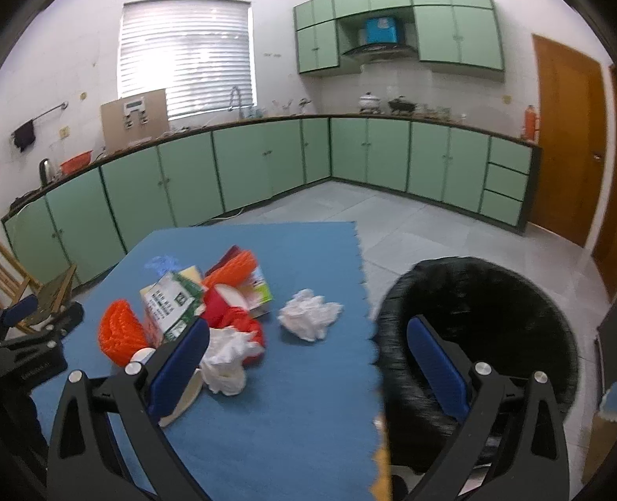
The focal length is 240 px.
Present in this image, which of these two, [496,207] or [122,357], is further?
[496,207]

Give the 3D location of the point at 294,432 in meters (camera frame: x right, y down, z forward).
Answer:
(-0.014, 0.179, 0.186)

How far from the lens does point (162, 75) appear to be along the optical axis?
4.579 feet

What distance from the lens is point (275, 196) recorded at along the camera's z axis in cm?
228.9

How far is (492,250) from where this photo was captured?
1.282m

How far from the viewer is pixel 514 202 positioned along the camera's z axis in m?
1.370

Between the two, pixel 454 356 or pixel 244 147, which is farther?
pixel 244 147

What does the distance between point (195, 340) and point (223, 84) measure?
2546 mm

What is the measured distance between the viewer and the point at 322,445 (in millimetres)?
173

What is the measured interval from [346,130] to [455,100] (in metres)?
1.220

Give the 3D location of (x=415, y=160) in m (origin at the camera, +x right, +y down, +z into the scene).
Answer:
(0.950, -0.803, 1.883)

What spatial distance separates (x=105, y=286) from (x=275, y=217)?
151.9 centimetres

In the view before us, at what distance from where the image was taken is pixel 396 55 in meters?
1.725

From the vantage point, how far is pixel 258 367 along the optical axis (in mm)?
256

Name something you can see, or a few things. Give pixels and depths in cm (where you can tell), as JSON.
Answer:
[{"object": "loose white paper ball", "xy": [310, 315], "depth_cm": 28.0}, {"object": "brown door", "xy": [568, 152]}, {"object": "black-lined bin", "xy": [481, 329], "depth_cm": 36.0}]

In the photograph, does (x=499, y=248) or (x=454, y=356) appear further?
(x=499, y=248)

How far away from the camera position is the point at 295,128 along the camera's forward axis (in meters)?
2.052

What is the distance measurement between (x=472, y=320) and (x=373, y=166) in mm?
2118
